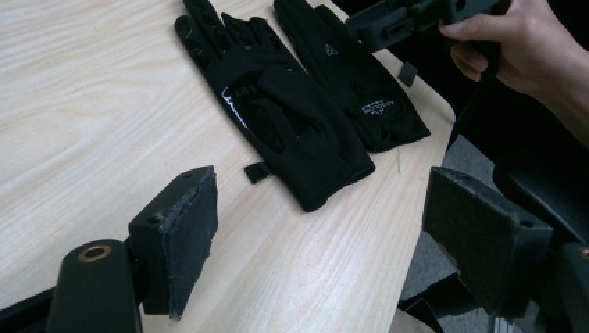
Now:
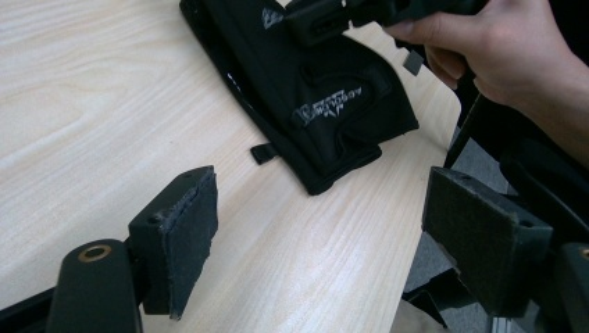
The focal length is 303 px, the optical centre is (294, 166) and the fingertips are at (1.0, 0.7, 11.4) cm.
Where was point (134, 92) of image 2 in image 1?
[129, 114]
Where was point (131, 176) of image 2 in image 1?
[126, 200]
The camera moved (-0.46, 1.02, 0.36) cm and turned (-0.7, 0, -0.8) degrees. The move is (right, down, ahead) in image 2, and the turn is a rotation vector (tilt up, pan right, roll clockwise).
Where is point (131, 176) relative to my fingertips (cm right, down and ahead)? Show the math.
Match in image 1: (126, 200)
Lens distortion: small
Corrected for the turn = (126, 200) rotated by (0.7, 0, 0.8) degrees = (126, 194)
Disparity in y = 194 - 176 = 18 px
Pixels from centre = 194 - 166 = 28 px
Depth = (focal length · move down - pixels from centre · move ahead) / disparity = (303 · 1.02 - 28 · 0.36) / 18 = (309.06 - 10.08) / 18 = 298.98 / 18 = 16.6 cm
Right of the camera = (x - centre x) · depth / focal length = (131 - 294) · 16.6 / 303 = -8.9 cm
Down from the camera = (y - centre y) · depth / focal length = (176 - 166) · 16.6 / 303 = 0.5 cm
Offset = (right, down, depth) - fingertips = (-8.9, 0.5, 16.6) - (1.0, 0.7, 11.4) = (-9.9, -0.2, 5.2) cm
Is that point where the fingertips would close? no
